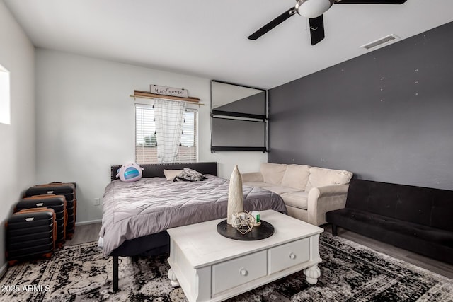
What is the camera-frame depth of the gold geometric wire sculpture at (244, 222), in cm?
181.2
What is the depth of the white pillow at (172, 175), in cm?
367.0
